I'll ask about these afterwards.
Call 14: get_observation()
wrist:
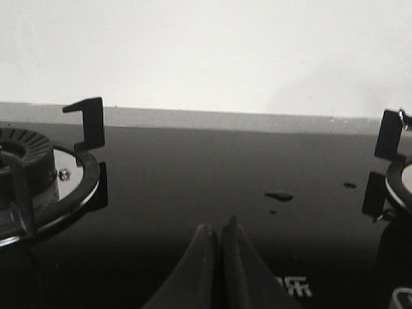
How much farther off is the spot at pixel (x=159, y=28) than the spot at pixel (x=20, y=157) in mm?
208 millimetres
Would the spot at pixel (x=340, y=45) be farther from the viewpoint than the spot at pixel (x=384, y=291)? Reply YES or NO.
YES
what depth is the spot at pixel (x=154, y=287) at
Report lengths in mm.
222 millimetres
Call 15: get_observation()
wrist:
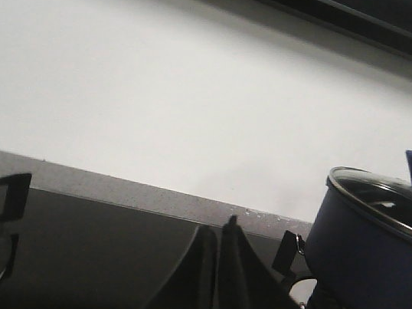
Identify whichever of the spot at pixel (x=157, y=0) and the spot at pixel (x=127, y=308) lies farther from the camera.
the spot at pixel (x=157, y=0)
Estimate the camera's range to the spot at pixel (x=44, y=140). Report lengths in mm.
547 millimetres
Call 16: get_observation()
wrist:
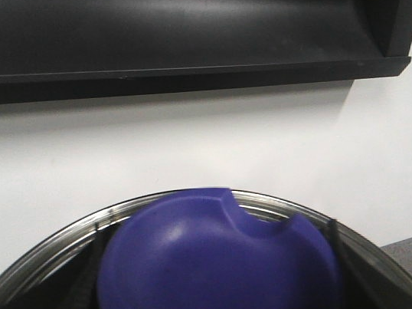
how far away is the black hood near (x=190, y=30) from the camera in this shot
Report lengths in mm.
340 millimetres
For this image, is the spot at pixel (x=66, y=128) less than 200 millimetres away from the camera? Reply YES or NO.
NO
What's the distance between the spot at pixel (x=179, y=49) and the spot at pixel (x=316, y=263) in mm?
276 millimetres
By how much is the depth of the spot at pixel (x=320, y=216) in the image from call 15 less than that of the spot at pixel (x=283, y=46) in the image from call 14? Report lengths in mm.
165 millimetres
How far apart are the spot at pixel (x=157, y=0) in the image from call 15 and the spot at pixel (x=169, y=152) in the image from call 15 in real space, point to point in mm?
217 millimetres
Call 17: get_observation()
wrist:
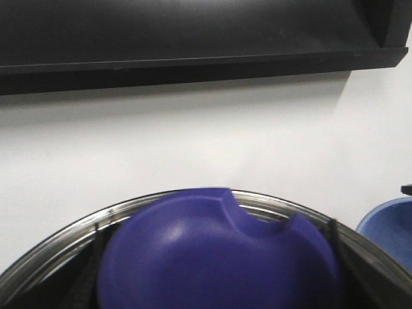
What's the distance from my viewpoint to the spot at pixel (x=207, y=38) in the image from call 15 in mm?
530 millimetres
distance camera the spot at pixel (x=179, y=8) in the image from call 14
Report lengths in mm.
503 millimetres
